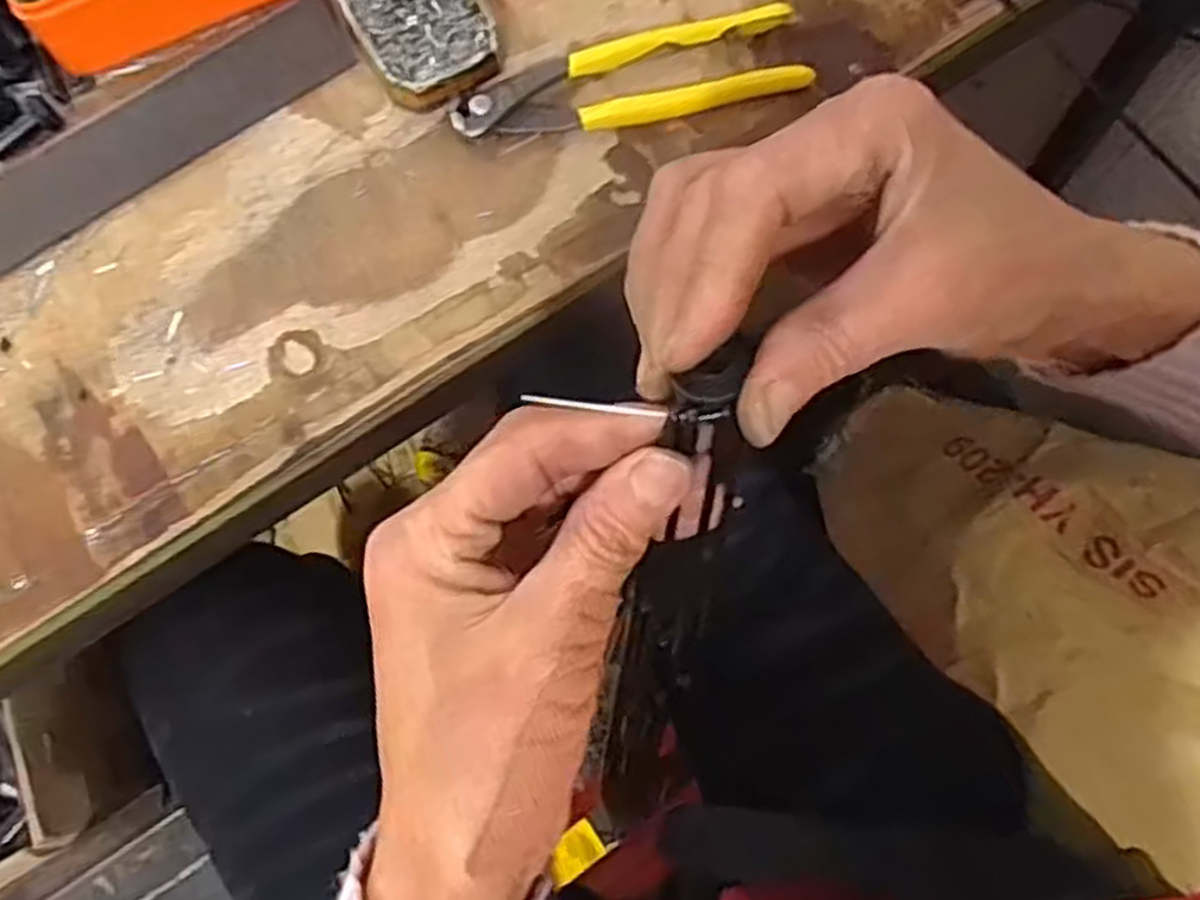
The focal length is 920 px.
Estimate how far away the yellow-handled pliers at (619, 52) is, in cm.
44.3
